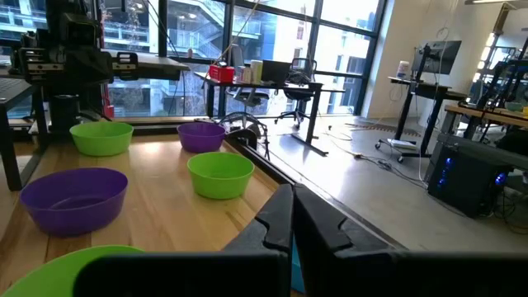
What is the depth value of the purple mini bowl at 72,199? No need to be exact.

The depth is 388 mm.

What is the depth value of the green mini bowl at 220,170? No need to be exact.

The depth is 526 mm.

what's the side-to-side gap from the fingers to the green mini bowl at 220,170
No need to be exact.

Roughly 106 mm left.

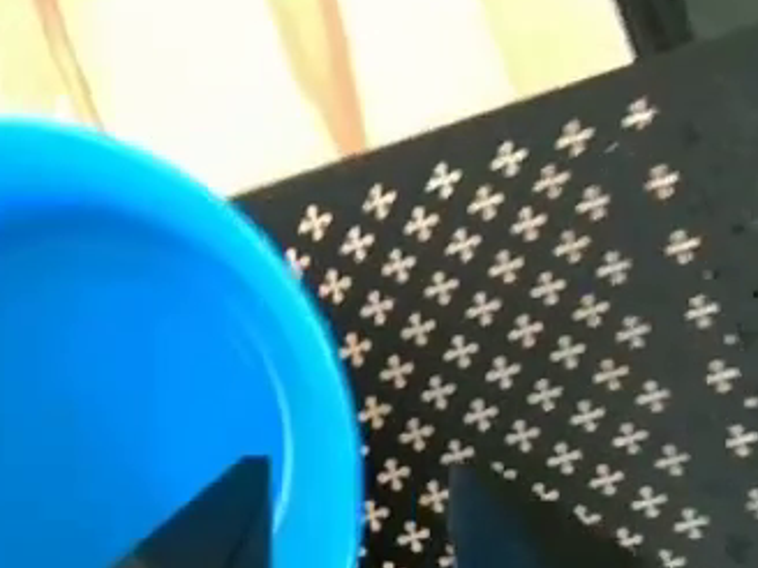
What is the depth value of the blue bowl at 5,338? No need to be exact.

The depth is 166 mm.

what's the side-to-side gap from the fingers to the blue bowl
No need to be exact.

Roughly 77 mm left.

